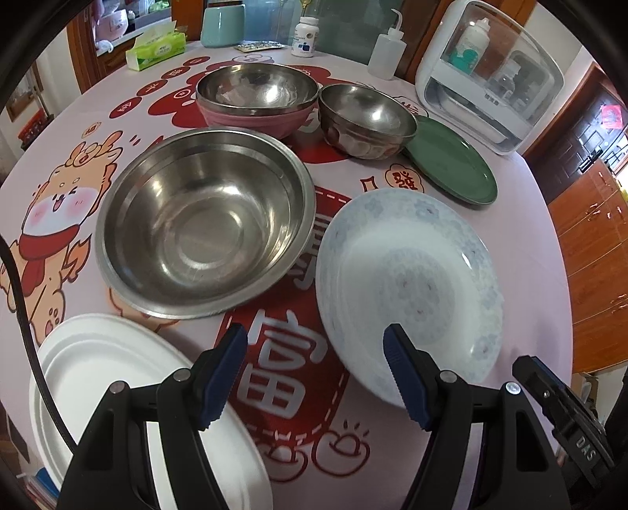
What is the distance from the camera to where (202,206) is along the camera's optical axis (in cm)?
18.4

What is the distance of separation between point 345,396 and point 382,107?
11.61 inches

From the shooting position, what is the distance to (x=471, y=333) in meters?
0.173

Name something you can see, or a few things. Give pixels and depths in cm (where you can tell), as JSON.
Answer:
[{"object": "white cabinet", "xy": [499, 75]}, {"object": "large steel bowl", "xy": [204, 224], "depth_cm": 18.1}, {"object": "nested bowls", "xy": [257, 94], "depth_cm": 20.6}]

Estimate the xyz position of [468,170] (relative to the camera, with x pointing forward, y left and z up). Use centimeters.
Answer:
(28.5, -23.3, 14.4)

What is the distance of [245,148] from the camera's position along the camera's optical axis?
17.0cm

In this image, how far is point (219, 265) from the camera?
0.171 meters

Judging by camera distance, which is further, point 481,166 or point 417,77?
point 417,77

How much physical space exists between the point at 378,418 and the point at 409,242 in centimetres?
14.8

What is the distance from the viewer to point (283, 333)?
0.161 metres

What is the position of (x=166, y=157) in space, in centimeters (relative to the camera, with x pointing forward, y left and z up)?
(15.5, 11.8, 8.7)

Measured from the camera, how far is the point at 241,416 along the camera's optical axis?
0.433 feet

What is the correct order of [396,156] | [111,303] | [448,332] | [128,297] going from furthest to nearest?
[396,156], [448,332], [111,303], [128,297]

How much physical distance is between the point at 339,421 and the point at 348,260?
0.390 feet

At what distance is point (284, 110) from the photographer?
0.168 metres

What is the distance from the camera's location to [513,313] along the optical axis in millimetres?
206

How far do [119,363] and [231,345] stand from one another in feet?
0.368

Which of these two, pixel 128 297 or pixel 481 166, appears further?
pixel 481 166
